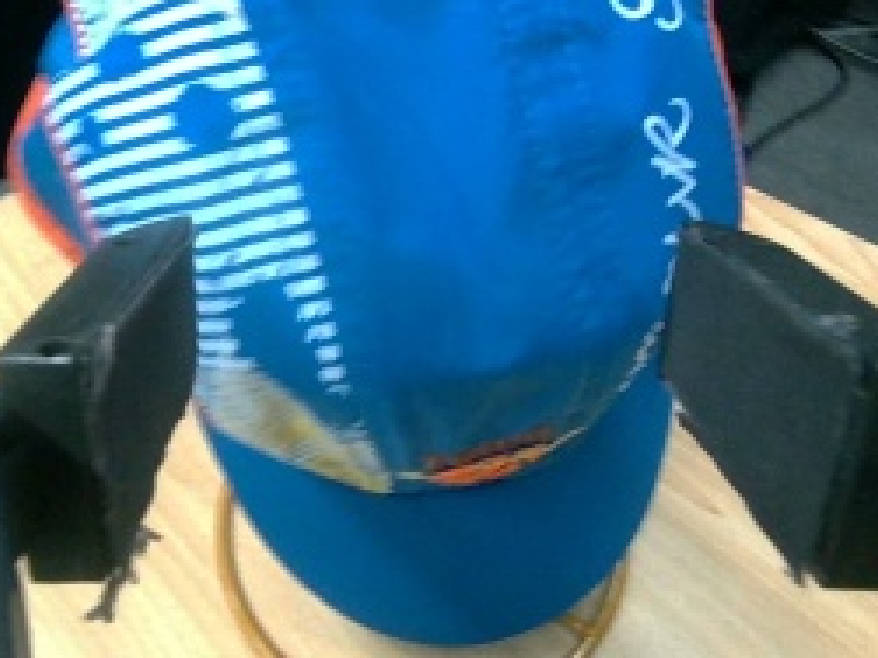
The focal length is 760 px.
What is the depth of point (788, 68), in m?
1.65
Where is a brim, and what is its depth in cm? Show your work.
Pixel: (452, 568)
Opposite edges: (267, 544), (649, 498)
Size in the image = sqrt((649 - 267)**2 + (544 - 498)**2) = 385 px
Actual size ~ 12.4 cm
Depth = focal length * actual size / size in the image = 760 * 12.4 / 385 = 24.5 cm
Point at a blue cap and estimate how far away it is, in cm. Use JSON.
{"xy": [386, 61], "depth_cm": 12.5}
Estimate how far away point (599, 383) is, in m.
0.15
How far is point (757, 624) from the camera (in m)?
0.26
